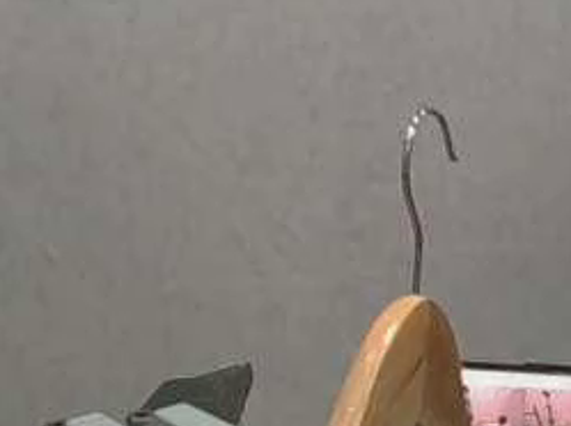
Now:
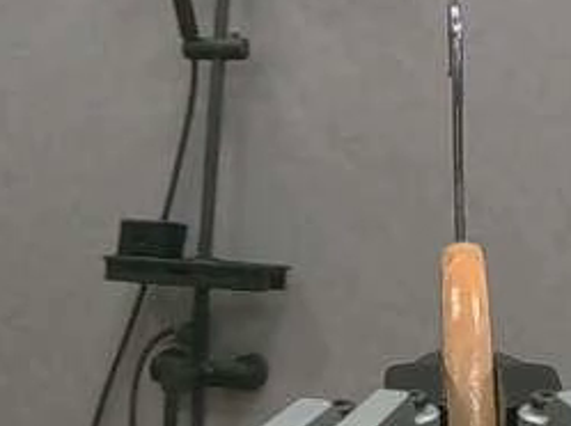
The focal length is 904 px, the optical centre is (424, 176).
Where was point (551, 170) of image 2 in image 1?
[224, 124]
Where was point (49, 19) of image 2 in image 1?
out of view
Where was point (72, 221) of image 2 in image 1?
out of view
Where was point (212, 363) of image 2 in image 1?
out of view
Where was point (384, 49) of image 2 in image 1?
out of view
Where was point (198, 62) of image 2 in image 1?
out of view
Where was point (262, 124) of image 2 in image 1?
out of view
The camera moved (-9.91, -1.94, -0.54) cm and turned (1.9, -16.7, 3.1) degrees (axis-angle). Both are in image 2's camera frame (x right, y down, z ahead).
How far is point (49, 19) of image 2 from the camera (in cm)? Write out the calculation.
Same point in image 1: out of view, so can't triangulate
Depth by eye ≈ 161.7 cm
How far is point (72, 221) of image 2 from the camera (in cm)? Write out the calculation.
Same point in image 1: out of view, so can't triangulate
Depth by eye ≈ 158.2 cm
